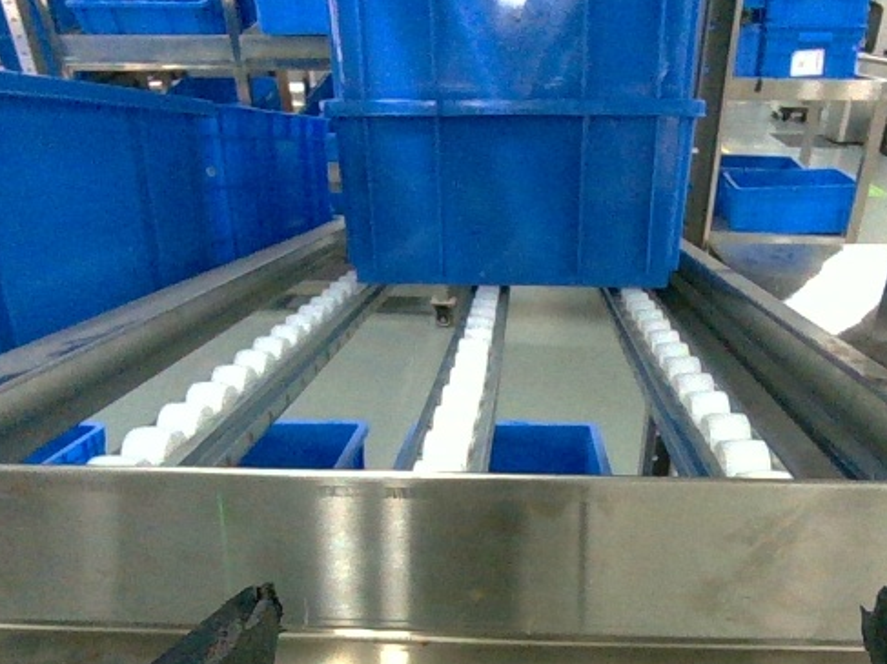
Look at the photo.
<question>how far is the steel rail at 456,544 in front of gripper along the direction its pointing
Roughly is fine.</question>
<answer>0.14 m.</answer>
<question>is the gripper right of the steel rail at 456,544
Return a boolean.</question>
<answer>True</answer>
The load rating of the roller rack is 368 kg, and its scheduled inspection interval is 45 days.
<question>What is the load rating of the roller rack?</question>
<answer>368 kg</answer>
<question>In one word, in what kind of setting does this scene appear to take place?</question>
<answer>Warehouse</answer>
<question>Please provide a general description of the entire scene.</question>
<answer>The photograph shows a metal flow rack with rows of white rollers, on which stacked blue plastic bins rest. Further blue bins are visible on shelving in the background and below the rollers. A smooth metal crossbar spans the foreground, and dark gripper tips appear at the lower edges.</answer>
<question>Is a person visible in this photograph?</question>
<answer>No, none is visible.</answer>
